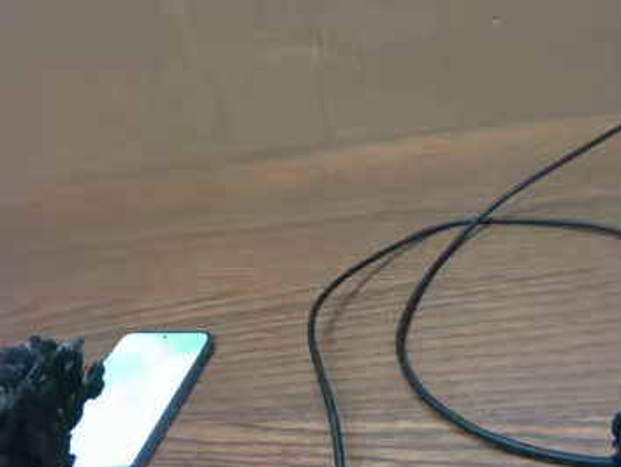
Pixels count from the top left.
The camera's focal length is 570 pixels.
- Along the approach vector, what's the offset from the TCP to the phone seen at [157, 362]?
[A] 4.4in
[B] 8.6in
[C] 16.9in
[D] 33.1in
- B
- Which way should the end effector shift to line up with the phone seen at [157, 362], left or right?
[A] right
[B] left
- B
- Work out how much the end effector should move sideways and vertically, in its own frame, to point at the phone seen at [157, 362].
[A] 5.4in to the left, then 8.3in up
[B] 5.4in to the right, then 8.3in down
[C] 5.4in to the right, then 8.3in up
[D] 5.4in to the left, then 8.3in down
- D
